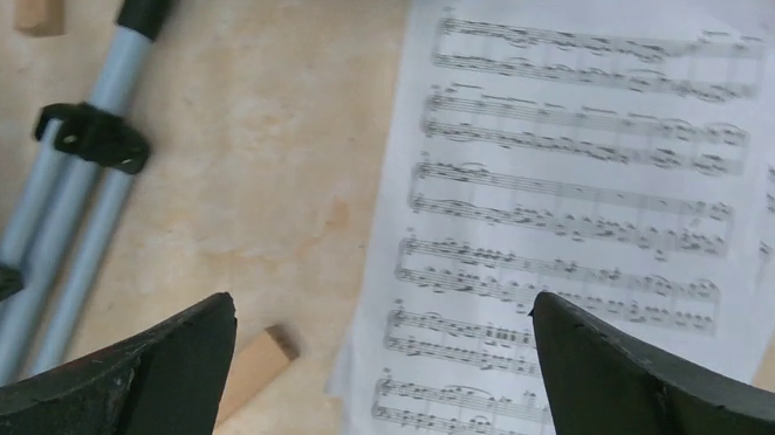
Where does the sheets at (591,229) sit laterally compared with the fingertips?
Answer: I'd say 113 mm to the right.
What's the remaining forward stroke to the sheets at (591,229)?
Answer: Looks like 102 mm.
